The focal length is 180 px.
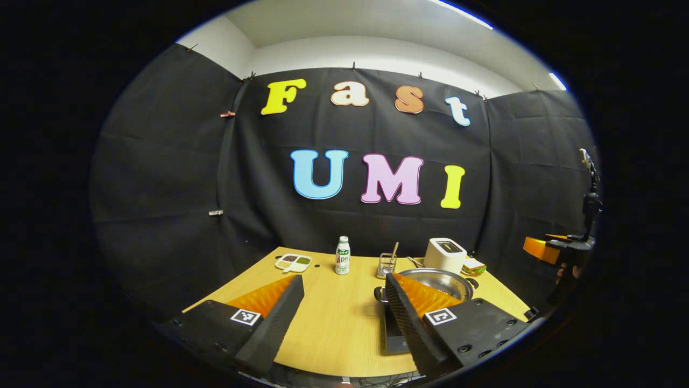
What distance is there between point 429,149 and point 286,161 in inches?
34.38

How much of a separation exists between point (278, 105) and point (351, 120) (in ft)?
1.636

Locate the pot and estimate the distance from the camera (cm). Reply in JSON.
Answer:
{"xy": [441, 283], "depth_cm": 47.5}

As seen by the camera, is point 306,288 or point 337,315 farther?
point 306,288

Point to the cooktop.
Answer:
[395, 337]

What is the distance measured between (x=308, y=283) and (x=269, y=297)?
24.76 inches

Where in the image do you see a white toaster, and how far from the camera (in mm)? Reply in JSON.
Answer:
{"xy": [444, 254], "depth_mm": 564}

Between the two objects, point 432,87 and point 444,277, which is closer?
point 444,277

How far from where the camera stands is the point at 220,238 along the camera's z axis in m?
0.869

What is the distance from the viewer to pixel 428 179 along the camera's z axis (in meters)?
0.946

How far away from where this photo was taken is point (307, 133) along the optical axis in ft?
3.115

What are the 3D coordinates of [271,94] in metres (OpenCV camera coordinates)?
(-0.510, -0.818, 0.920)

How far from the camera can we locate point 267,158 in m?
0.960

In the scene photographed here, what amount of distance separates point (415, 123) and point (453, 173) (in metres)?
0.431

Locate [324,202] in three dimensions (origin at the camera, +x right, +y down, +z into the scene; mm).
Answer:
(-114, 33, 988)

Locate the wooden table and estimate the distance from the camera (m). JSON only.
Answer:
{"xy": [334, 323], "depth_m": 0.385}

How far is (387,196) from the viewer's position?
0.970 metres

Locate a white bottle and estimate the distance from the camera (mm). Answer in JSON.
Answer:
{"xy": [342, 255], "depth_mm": 699}

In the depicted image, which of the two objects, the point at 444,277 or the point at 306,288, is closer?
the point at 444,277

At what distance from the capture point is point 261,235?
0.978m

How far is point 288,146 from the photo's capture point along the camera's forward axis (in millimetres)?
955

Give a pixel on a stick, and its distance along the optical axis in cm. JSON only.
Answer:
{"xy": [394, 249], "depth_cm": 73.5}

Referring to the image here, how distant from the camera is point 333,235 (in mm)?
998
